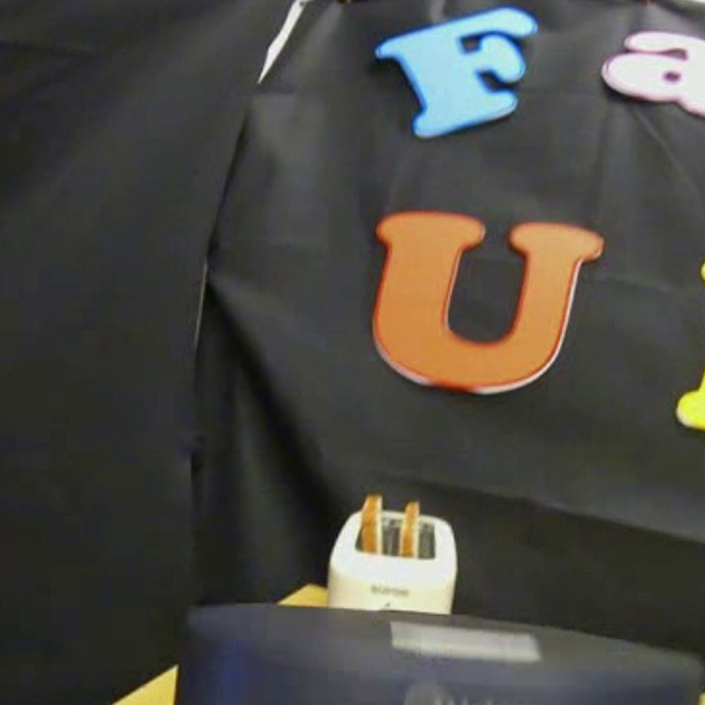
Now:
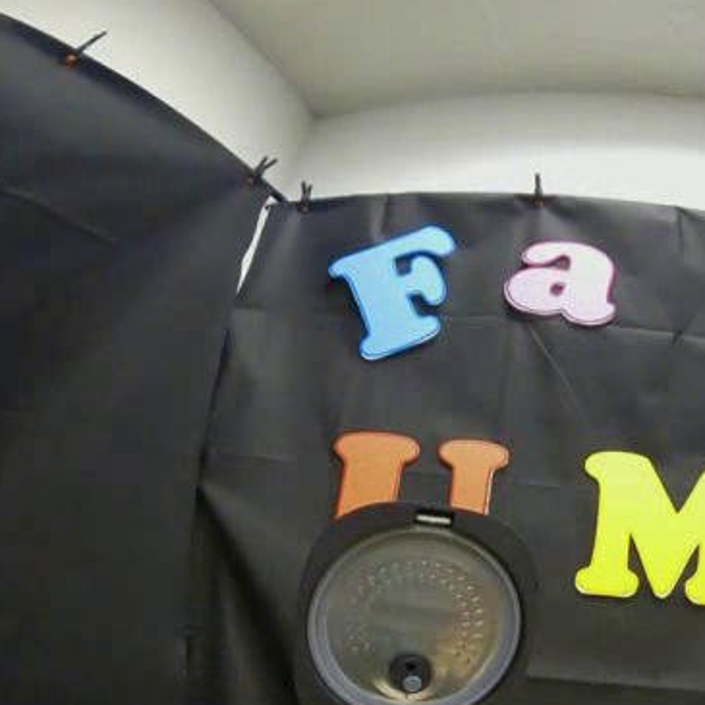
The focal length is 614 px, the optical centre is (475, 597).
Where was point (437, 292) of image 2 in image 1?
[514, 70]
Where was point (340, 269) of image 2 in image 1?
[391, 49]
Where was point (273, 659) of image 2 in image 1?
[296, 479]
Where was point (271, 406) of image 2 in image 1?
[299, 189]
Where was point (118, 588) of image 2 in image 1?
[113, 413]
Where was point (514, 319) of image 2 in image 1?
[615, 101]
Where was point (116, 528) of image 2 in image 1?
[107, 344]
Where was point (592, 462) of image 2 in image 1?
out of view
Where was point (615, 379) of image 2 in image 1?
out of view
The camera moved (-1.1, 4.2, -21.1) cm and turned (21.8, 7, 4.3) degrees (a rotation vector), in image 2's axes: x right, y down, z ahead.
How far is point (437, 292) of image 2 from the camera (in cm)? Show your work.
Same point in image 1: (514, 70)
Lens distortion: too large to triangulate
Estimated depth ≈ 109.1 cm
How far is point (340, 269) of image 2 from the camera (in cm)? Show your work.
Same point in image 1: (391, 49)
Lens distortion: too large to triangulate
Estimated depth ≈ 111.1 cm
